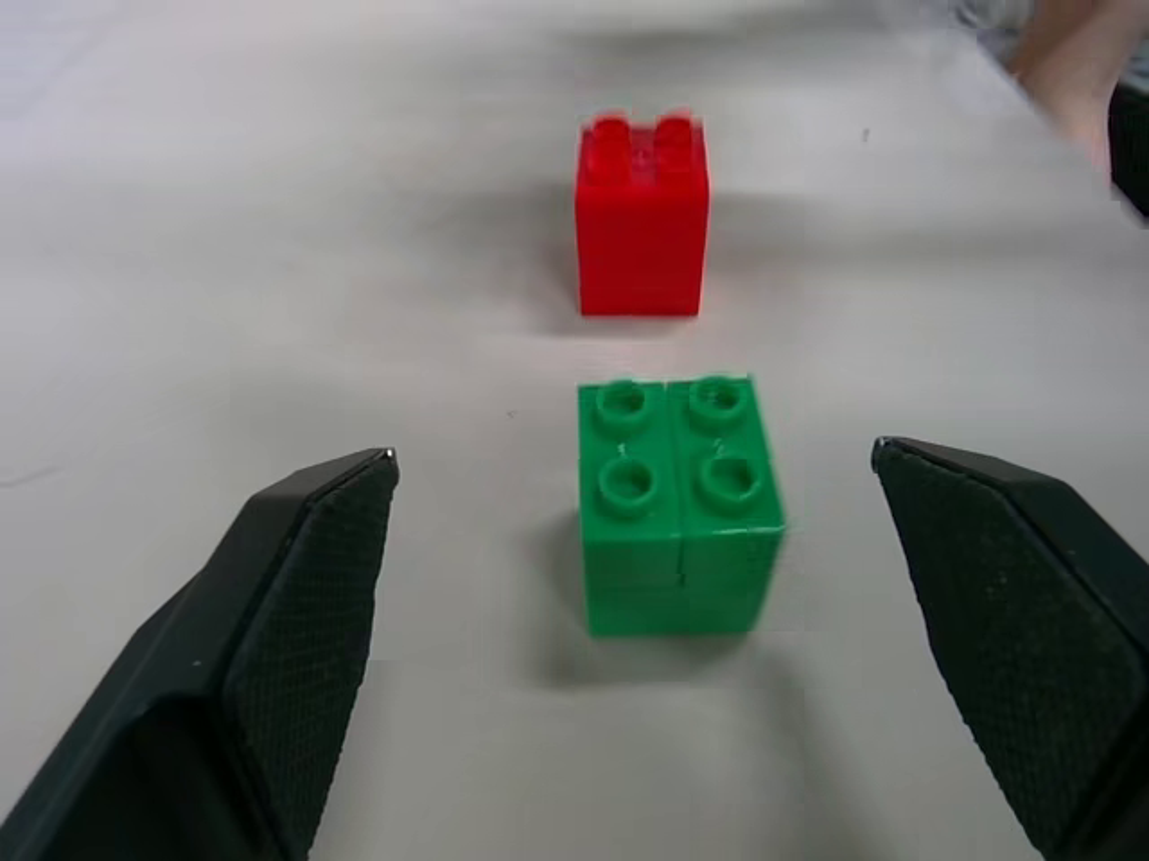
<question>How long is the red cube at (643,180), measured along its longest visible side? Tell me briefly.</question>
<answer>It measures roughly 48 mm.</answer>
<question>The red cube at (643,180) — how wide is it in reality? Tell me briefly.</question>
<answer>31 mm, roughly.</answer>
